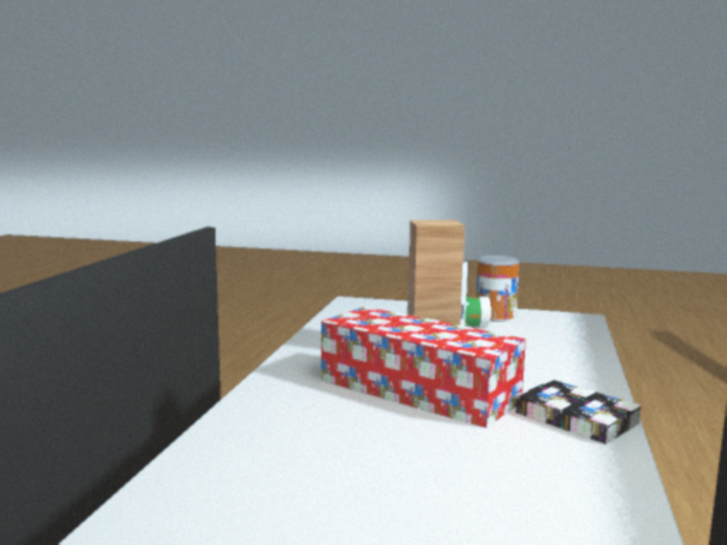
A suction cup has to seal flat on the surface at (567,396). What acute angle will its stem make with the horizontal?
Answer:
Approximately 90°.
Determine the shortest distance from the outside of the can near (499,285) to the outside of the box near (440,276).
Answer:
Approximately 0.193 m.
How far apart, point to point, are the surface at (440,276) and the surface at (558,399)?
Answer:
Approximately 0.257 m.
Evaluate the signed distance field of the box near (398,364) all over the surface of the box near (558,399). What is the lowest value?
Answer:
Approximately 0.007 m.
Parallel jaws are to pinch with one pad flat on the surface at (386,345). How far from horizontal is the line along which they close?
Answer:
Approximately 0°.
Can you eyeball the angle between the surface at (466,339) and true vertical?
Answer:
Approximately 90°.
